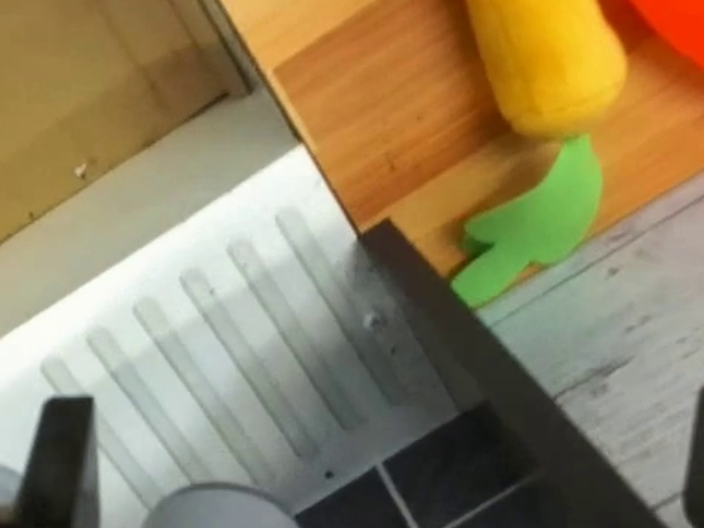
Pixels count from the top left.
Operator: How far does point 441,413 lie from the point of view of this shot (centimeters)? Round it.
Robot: About 39 cm
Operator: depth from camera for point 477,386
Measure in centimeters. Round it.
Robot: About 28 cm
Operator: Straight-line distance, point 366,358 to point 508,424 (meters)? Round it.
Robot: About 0.12 m
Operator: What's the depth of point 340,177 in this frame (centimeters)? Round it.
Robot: About 35 cm
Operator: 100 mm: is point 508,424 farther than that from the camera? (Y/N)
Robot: Y
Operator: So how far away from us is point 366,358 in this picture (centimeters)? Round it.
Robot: About 38 cm
